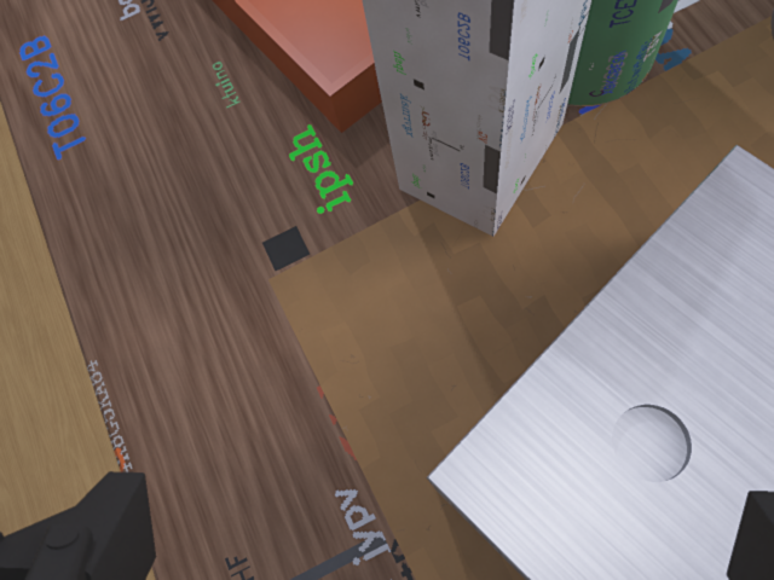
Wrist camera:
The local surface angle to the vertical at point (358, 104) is 0°.
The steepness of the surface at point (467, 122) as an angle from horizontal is 90°.
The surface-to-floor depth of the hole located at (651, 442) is 0.5 cm.
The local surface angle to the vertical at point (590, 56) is 0°.
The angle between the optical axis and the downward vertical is 21°.
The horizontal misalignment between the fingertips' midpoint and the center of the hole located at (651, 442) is 6.2 cm.
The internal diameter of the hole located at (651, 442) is 2.2 cm.
